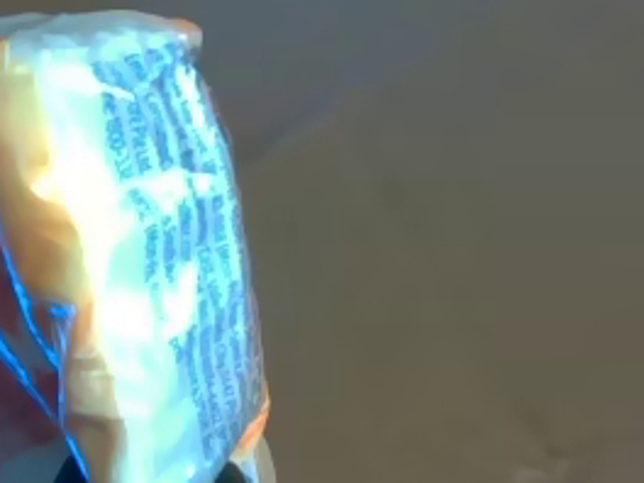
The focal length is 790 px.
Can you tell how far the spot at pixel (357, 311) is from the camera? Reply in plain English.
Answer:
It's 25.2 centimeters away.
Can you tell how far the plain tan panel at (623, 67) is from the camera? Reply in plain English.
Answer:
It's 19.8 centimeters away.
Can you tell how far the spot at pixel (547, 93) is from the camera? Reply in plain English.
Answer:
It's 20.4 centimeters away.
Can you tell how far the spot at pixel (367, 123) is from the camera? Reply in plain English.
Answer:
It's 21.4 centimeters away.
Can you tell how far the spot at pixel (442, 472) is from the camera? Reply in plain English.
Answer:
It's 28.8 centimeters away.
